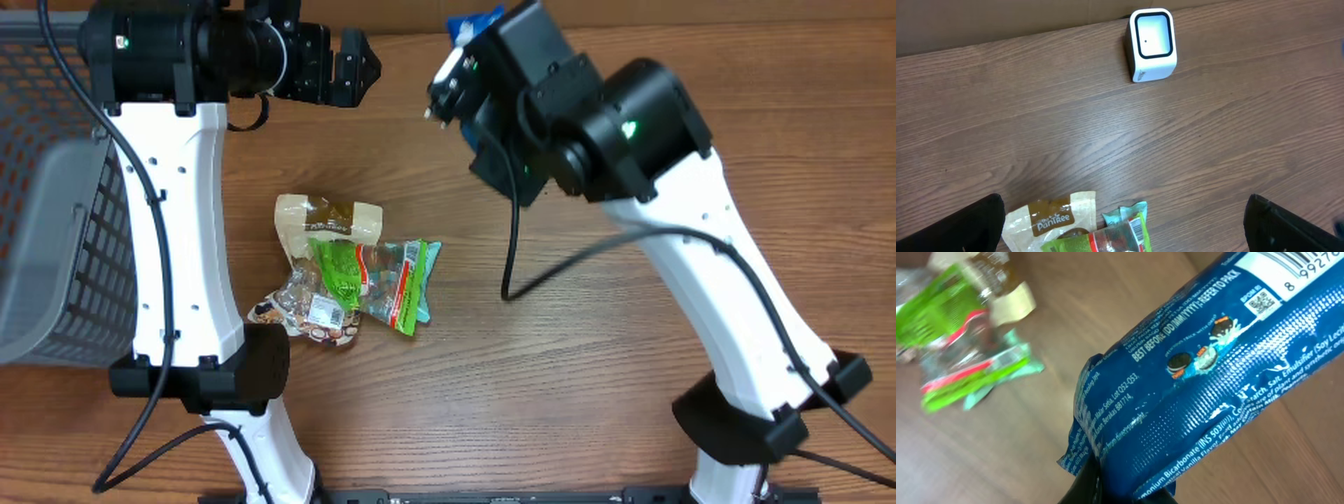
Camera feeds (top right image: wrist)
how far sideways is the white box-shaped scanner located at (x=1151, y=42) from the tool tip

2.3in to the right

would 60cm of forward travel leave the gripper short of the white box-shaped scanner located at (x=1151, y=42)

No

